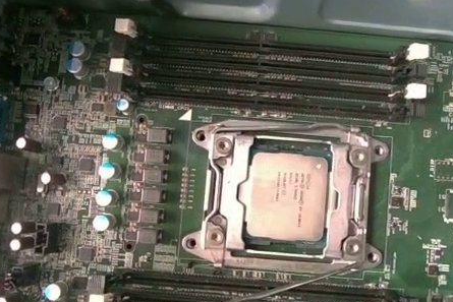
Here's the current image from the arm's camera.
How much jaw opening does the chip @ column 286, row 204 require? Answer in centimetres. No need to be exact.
Roughly 4 centimetres.

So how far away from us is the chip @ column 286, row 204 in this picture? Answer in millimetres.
Roughly 205 millimetres.

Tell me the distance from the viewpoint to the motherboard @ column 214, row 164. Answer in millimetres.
Roughly 209 millimetres.

